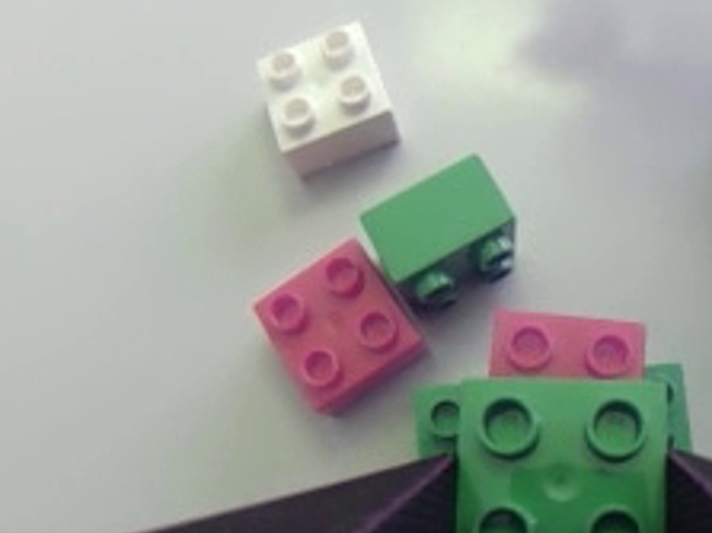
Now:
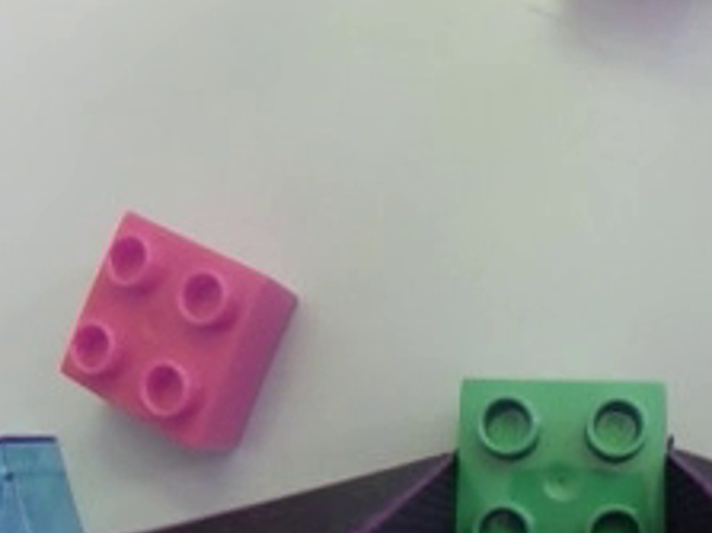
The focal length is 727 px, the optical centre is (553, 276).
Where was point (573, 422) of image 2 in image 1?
moved
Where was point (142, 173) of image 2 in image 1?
out of view
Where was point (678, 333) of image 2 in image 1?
out of view
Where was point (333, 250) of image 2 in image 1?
out of view
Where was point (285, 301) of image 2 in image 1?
out of view
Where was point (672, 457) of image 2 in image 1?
on the gripper
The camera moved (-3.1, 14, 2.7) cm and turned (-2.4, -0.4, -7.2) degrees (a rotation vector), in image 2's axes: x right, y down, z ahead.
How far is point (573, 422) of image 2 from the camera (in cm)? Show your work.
Same point in image 1: it moved, so can't triangulate
Depth ≈ 10.6 cm
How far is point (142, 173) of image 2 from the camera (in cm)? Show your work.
Same point in image 1: out of view, so can't triangulate
Depth ≈ 13.0 cm
